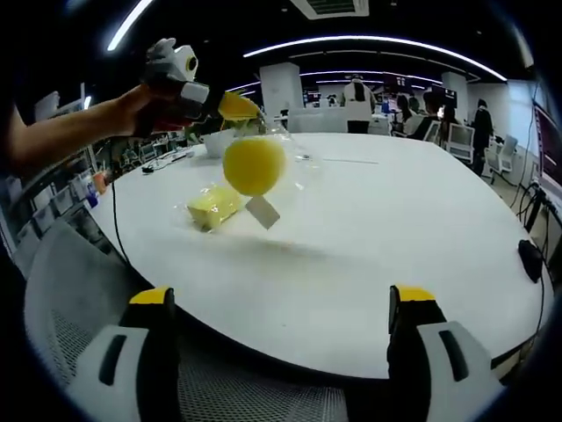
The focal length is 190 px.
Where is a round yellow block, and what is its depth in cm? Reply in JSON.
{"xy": [255, 160], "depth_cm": 20.4}
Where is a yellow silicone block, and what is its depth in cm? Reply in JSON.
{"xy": [217, 204], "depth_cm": 32.5}
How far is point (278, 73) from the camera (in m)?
4.372
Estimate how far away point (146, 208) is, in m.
0.454
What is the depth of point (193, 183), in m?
0.563
